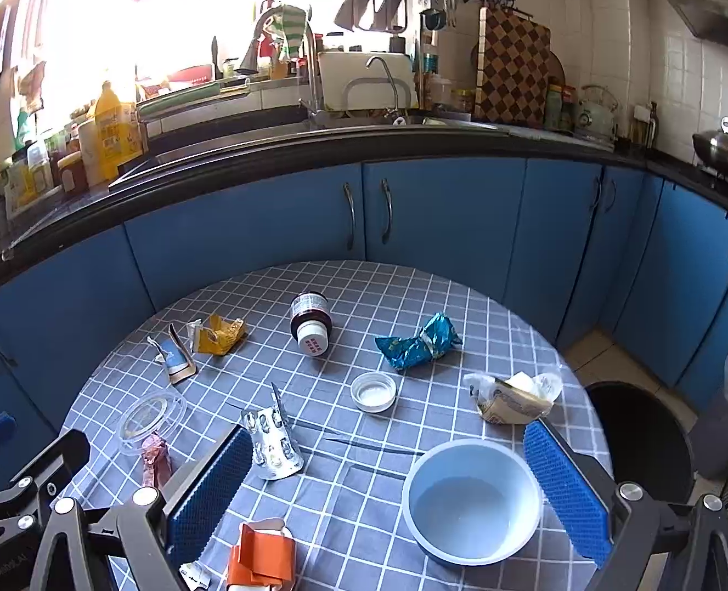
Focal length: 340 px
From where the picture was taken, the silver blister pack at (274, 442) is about 25.7cm away.
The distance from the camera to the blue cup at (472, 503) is 20.4cm.
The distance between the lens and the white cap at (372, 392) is 30.0cm.
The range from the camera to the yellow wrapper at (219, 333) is 36.1cm.
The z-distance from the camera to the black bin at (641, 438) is 34.5cm.
